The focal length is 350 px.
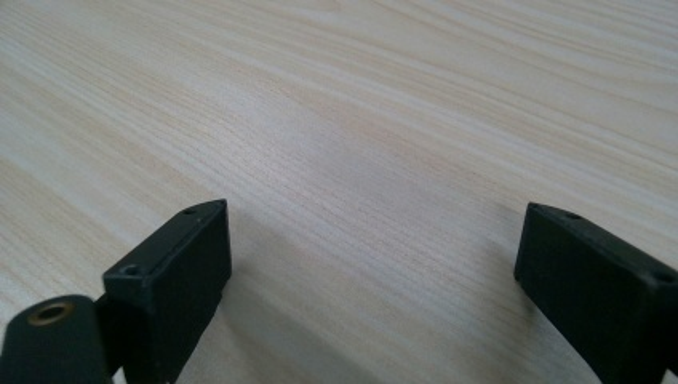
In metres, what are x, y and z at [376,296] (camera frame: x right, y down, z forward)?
(0.011, 0.030, 0.099)

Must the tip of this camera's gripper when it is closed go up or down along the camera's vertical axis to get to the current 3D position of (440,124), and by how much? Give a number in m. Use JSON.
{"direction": "up", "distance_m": 0.032}

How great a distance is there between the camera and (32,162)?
12.0 cm

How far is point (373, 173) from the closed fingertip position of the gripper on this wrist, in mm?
15

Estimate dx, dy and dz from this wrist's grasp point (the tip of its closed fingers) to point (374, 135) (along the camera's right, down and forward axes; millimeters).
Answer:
(4, -27, 14)

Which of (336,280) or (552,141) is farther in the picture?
(552,141)

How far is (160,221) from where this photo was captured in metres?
0.110

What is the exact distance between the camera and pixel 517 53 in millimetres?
148

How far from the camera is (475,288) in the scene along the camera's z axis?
0.330 ft

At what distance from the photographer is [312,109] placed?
0.132 metres

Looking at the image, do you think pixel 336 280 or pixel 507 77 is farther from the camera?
pixel 507 77

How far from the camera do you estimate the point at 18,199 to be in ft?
0.372

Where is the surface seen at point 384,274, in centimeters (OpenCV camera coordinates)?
(1.4, 2.4, 10.2)

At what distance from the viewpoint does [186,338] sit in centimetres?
6.3

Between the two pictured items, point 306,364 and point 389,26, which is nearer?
point 306,364

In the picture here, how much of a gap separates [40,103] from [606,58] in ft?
0.754

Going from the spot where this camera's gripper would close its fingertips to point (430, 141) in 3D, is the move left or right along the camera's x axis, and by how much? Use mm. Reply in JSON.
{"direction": "right", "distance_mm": 25}

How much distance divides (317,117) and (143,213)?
0.222 ft

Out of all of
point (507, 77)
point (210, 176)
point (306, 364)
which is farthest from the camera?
point (507, 77)

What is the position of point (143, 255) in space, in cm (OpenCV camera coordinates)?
(-3.2, 1.1, 5.7)

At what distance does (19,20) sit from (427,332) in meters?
0.213

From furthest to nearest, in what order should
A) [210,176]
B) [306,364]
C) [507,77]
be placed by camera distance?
[507,77] > [210,176] > [306,364]

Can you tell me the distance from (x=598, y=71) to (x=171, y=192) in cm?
17.3

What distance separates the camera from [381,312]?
0.319 ft

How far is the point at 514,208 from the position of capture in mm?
113

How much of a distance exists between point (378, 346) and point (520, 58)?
130 mm

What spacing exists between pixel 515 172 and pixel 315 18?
0.354ft
